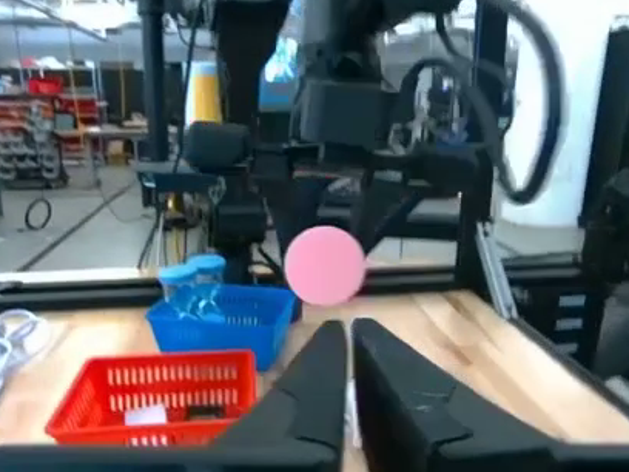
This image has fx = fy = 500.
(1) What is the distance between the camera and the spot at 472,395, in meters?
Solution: roughly 0.070 meters
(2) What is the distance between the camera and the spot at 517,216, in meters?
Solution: roughly 4.281 meters
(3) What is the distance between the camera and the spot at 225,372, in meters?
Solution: roughly 0.457 meters
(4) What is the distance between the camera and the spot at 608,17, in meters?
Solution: roughly 3.695 meters
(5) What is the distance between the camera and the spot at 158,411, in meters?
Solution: roughly 0.427 meters
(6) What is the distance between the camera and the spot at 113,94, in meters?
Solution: roughly 4.716 meters
